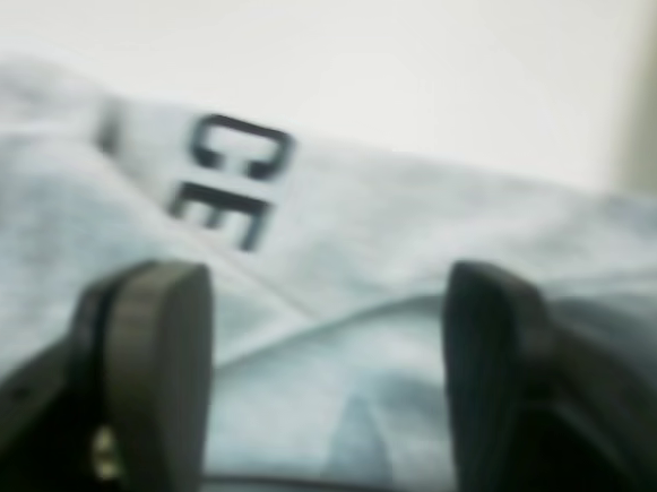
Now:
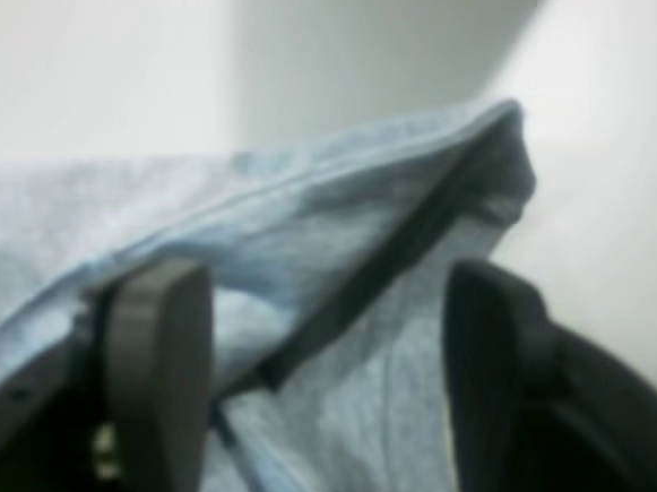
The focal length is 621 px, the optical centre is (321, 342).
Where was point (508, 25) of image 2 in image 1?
out of view
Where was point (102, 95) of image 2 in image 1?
[462, 92]
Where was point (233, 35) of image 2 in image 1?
[632, 57]
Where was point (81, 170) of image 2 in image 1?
[425, 171]
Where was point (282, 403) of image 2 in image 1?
hidden
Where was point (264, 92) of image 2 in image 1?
[654, 131]
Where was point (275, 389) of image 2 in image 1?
hidden
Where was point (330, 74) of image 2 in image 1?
out of view
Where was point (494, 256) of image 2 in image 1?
out of view
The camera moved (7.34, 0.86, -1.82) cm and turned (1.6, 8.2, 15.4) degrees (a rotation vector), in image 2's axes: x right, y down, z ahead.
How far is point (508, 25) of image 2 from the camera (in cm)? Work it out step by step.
In image 1: out of view, so can't triangulate
Estimated depth: about 21.2 cm
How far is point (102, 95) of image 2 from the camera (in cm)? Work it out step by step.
In image 1: (462, 92)
Lens distortion: small
Without the rotation = (462, 92) rotated by (-1.6, -8.2, -15.4) degrees = (304, 99)
Parallax in x = 304 - 102 = 202 px
Pixels from centre = 304 - 321 = -17 px
Depth = (focal length * move right - pixels from centre * move ahead) / parallax = (621 * 7.34 - (-17) * (-1.82)) / 202 = (4558.14 - 30.94) / 202 = 4527.2 / 202 = 22.4 cm
